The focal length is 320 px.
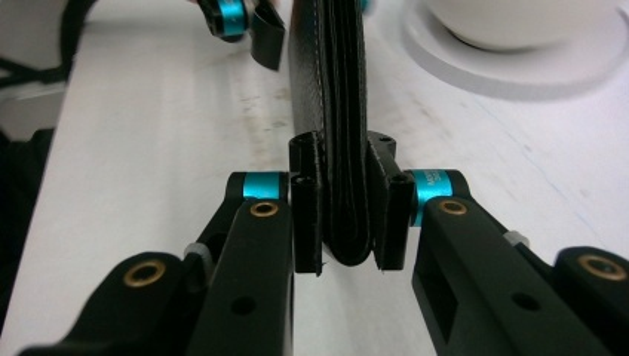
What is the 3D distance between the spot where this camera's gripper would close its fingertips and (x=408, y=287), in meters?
0.07

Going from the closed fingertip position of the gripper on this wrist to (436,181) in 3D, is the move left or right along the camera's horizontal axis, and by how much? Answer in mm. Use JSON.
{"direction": "right", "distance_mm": 25}

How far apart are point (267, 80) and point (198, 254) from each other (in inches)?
8.23

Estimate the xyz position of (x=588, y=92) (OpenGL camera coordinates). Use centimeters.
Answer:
(18.9, 5.8, -22.1)

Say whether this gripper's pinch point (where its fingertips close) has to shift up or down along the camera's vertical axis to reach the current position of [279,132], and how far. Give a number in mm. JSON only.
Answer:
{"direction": "up", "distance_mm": 37}

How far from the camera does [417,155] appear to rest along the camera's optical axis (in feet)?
0.66

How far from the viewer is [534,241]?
0.17m

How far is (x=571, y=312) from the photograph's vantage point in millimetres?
49

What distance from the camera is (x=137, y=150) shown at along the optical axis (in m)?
0.22

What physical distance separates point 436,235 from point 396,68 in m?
0.21

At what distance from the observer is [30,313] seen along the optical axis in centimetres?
16.2

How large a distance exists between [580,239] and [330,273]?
0.423ft

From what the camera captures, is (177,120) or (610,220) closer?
(610,220)

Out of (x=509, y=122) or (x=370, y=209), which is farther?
(x=509, y=122)

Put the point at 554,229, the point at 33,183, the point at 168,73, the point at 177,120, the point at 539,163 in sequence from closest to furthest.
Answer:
1. the point at 554,229
2. the point at 539,163
3. the point at 177,120
4. the point at 168,73
5. the point at 33,183

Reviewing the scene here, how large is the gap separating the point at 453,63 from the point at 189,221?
0.21 metres

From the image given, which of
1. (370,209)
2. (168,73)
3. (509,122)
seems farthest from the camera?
(168,73)

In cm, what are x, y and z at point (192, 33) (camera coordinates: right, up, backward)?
(-11.6, 13.8, -30.6)

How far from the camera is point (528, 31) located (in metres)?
0.20

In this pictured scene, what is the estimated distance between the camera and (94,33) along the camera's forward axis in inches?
12.63

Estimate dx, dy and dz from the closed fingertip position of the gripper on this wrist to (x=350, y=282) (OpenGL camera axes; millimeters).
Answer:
(9, -45, -47)

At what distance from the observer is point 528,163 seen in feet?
0.63

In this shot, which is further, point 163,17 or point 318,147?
point 163,17

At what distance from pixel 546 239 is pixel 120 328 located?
189 mm

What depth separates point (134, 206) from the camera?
0.640ft

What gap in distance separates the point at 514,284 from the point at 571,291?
1.4cm

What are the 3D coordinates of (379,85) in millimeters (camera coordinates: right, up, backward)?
(49, 69, -242)
